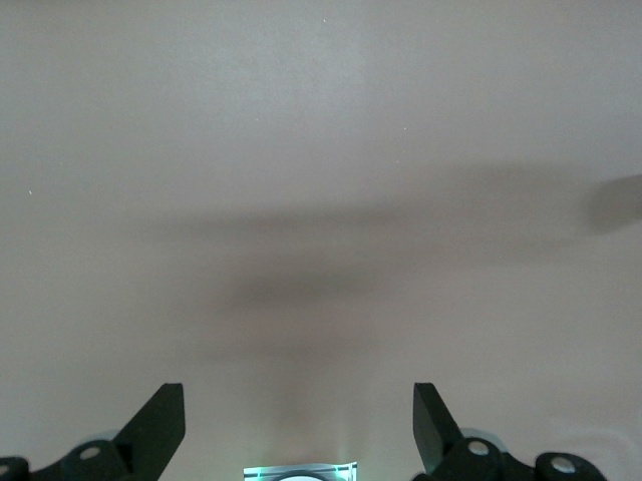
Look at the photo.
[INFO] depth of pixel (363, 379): 0.637 m
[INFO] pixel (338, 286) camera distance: 0.582 m
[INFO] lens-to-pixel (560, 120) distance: 0.529 m
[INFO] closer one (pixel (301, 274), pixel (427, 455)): Pixel (427, 455)
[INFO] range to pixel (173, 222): 0.533 m
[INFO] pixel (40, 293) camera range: 0.549 m
